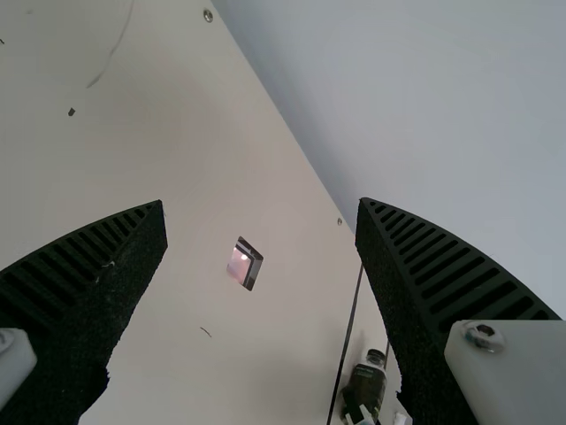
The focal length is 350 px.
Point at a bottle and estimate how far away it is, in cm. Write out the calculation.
Pixel: (367, 382)
Edge pixels: (345, 386), (385, 386)
Span in pixels = 385 - 345 = 40 px
Physical span ≈ 7.5 cm
Depth = focal length × physical span / span in pixels = 350 × 7.5 / 40 = 65.6 cm
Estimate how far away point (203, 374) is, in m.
0.39
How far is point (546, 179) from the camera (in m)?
0.52
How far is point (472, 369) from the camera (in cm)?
6.3
